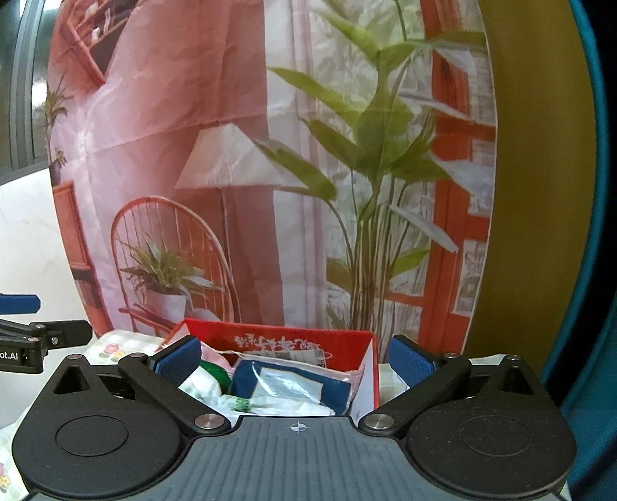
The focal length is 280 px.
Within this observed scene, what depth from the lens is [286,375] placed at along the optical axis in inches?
15.10

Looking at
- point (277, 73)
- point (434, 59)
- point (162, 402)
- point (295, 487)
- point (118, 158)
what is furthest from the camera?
point (118, 158)

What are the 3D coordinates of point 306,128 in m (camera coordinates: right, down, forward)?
(0.021, -0.241, 0.451)

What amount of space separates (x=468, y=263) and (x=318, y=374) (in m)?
0.327

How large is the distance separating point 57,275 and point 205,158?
91.9 cm

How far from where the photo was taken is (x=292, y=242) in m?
0.548

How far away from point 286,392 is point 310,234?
0.288 metres

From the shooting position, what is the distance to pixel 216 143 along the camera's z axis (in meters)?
0.508

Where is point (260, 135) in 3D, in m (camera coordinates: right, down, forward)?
(-0.061, -0.242, 0.479)

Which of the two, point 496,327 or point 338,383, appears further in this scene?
point 496,327

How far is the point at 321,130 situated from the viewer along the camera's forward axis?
0.445 metres

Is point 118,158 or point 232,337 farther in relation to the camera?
point 118,158

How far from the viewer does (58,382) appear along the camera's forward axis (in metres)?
0.060

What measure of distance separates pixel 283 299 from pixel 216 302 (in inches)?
6.83

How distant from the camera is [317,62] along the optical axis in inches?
15.52

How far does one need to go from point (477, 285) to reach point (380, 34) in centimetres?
48.0

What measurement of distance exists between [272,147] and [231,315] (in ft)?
1.295

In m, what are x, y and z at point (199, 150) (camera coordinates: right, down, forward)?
(-0.189, -0.240, 0.523)

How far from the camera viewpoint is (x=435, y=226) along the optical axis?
1.476 ft

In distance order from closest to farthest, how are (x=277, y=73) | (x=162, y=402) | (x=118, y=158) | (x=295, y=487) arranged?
1. (x=295, y=487)
2. (x=162, y=402)
3. (x=277, y=73)
4. (x=118, y=158)

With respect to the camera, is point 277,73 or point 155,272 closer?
point 277,73

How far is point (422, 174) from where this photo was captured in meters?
0.422

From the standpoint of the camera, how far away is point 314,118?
0.439 m
